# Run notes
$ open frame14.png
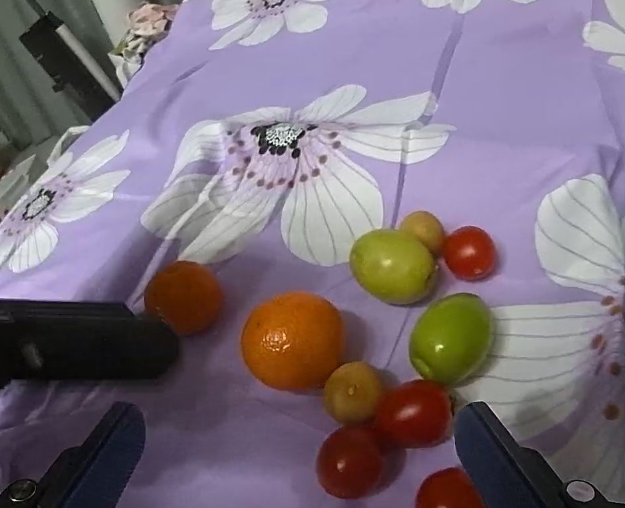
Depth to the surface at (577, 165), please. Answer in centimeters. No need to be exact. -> About 21 centimetres
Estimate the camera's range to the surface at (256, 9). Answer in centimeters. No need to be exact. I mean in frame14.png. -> About 60 centimetres
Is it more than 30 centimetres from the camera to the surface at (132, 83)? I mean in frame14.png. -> Yes
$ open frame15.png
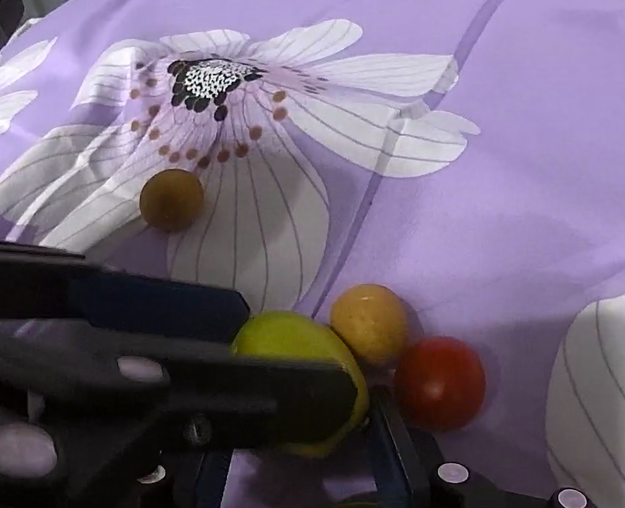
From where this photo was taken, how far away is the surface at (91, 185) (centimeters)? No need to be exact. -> About 18 centimetres
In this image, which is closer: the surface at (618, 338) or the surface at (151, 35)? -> The surface at (618, 338)
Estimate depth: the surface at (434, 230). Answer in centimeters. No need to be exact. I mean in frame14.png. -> About 21 centimetres
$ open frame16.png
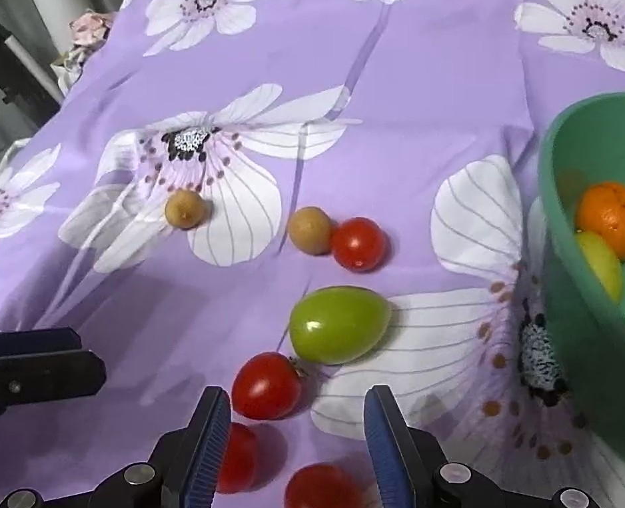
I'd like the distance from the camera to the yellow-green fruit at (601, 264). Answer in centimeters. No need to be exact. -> About 15 centimetres
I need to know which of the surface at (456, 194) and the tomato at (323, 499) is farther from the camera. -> The surface at (456, 194)
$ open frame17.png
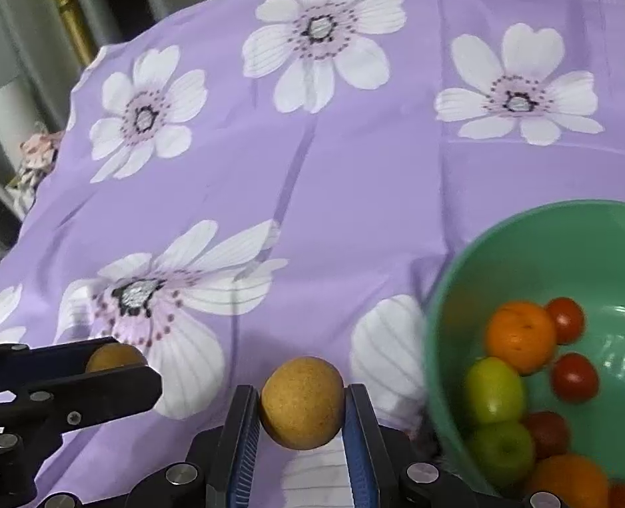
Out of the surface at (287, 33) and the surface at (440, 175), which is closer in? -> The surface at (440, 175)
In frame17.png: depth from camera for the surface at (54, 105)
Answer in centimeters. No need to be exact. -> About 109 centimetres
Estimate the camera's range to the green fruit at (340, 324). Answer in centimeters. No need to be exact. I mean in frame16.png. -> About 16 centimetres
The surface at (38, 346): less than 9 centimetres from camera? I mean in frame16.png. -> No
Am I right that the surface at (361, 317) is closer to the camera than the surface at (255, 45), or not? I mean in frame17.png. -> Yes
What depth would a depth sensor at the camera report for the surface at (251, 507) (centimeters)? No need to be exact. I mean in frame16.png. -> About 14 centimetres
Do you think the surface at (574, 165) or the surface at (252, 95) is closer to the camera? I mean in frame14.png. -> The surface at (574, 165)
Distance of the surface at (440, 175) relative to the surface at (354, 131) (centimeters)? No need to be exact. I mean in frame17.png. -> About 17 centimetres
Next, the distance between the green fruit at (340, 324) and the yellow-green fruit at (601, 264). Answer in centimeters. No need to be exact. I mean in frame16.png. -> About 12 centimetres
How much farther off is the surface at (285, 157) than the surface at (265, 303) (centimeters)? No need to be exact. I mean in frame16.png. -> About 5 centimetres
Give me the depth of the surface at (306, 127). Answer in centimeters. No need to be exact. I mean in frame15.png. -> About 16 centimetres
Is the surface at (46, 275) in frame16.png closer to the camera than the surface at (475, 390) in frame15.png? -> No
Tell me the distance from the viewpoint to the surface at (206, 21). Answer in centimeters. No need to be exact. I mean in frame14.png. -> About 64 centimetres
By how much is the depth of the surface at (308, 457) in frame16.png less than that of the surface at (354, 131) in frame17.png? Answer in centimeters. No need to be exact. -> 36 centimetres
